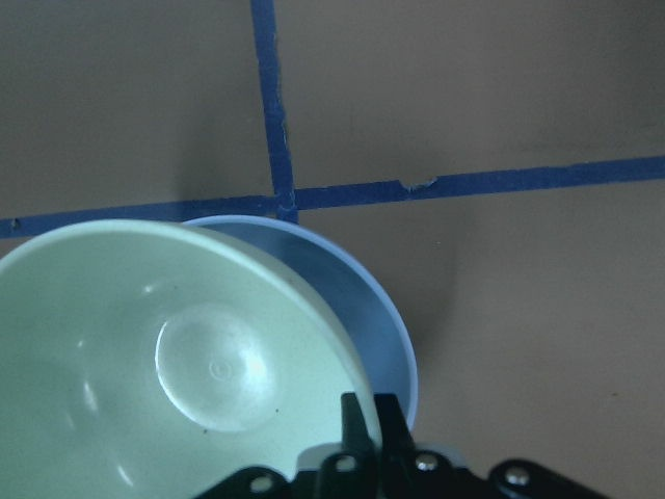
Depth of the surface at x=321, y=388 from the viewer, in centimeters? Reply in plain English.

Maybe 16.8 centimeters.

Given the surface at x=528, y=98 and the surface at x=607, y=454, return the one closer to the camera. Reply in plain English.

The surface at x=528, y=98, I think.

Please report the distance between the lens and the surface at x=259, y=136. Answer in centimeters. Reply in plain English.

The camera is 22.0 centimeters from the surface at x=259, y=136.

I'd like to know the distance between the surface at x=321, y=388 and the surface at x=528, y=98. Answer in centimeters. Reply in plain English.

The distance is about 14.8 centimeters.

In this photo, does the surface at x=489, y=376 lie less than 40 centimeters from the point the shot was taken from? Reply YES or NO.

YES

